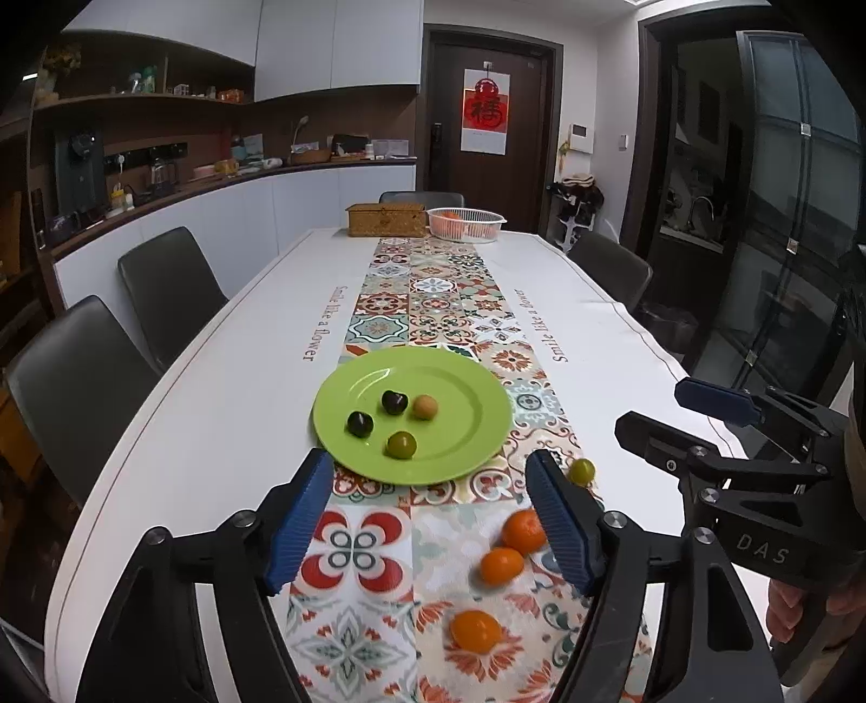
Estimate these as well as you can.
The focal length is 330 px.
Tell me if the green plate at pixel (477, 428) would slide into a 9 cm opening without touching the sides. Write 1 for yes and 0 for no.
0
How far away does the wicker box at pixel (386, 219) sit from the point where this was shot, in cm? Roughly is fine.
99 cm
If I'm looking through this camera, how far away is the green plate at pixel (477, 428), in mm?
351 mm
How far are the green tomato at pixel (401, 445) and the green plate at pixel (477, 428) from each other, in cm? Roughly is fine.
9 cm
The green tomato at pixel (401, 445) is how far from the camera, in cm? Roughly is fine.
31 cm
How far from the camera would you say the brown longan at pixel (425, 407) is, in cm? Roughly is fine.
35 cm
